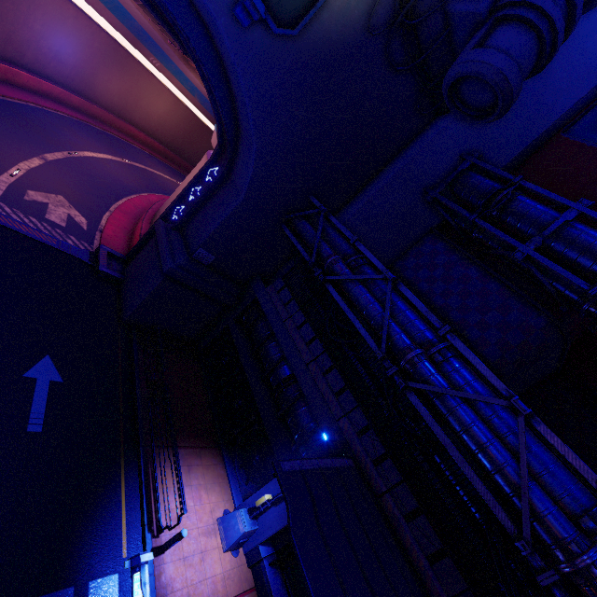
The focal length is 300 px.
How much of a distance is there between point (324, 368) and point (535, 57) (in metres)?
13.3

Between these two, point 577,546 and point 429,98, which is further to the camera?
point 429,98

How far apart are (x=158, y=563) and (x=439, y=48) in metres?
20.7

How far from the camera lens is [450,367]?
9.07 metres

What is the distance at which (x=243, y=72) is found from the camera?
10.3 metres

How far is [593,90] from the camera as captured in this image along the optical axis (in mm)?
13500

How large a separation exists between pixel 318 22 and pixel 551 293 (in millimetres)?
13008

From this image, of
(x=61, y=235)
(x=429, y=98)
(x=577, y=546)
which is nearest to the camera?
(x=577, y=546)

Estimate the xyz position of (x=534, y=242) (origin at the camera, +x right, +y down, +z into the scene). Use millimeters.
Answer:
(8838, -2074, 11156)

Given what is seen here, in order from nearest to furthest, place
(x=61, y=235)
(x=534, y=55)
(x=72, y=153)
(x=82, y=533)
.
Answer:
(x=82, y=533), (x=534, y=55), (x=61, y=235), (x=72, y=153)

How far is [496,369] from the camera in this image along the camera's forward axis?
11.9 m

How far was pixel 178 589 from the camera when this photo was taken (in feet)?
28.5

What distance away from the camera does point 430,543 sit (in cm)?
812

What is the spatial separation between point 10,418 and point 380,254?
1567cm

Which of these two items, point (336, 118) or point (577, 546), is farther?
point (336, 118)

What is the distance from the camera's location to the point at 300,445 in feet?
38.0

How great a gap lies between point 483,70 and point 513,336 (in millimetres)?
9503

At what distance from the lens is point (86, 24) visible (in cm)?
2520

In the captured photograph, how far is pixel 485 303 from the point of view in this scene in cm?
1263

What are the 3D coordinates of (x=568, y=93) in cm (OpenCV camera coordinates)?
(1224, -928, 1353)

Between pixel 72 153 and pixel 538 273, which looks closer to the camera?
pixel 538 273

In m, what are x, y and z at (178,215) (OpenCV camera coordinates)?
(-6.58, -4.53, 16.38)

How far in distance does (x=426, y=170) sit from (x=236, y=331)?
1257 centimetres
